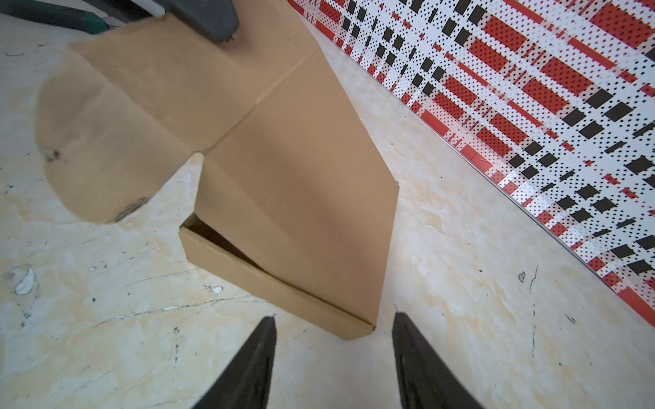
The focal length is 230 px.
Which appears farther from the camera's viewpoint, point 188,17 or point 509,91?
point 509,91

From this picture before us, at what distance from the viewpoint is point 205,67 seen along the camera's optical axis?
0.106 m

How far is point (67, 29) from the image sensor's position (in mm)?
287

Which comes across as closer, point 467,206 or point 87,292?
point 87,292

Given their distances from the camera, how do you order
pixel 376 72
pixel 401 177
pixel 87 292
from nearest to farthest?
pixel 87 292, pixel 401 177, pixel 376 72

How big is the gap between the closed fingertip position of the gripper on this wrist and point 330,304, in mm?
73

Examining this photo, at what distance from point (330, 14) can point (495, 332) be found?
0.678m

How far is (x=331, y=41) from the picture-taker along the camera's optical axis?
0.541 meters

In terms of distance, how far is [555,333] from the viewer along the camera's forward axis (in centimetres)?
28.9

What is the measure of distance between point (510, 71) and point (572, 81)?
8.7 centimetres

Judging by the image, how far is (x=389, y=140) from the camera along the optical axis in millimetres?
400

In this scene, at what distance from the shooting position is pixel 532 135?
0.423 m

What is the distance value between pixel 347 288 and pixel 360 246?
0.033 meters

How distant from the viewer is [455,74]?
460 millimetres

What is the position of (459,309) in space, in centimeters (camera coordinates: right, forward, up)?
(14.4, 26.0, -11.7)

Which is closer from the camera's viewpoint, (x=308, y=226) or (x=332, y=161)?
(x=308, y=226)

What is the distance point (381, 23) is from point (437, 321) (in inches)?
21.81

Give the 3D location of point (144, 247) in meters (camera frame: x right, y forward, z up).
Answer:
(-0.156, 0.190, -0.037)

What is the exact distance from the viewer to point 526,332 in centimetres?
27.5

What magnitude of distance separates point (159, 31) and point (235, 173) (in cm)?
6.1

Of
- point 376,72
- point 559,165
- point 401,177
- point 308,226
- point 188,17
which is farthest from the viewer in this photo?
point 376,72

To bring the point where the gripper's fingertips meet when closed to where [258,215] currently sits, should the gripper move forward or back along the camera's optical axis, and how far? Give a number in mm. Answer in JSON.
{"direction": "forward", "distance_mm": 26}

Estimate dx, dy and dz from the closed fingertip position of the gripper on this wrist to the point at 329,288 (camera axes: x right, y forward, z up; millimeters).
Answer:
(0, 58, -5)

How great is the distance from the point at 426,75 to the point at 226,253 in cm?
52.2

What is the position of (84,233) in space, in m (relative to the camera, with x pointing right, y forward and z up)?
(-0.196, 0.181, -0.025)

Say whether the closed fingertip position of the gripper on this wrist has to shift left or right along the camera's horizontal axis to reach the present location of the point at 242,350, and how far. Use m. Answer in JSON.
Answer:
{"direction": "left", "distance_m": 0.029}

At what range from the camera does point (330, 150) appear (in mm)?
170
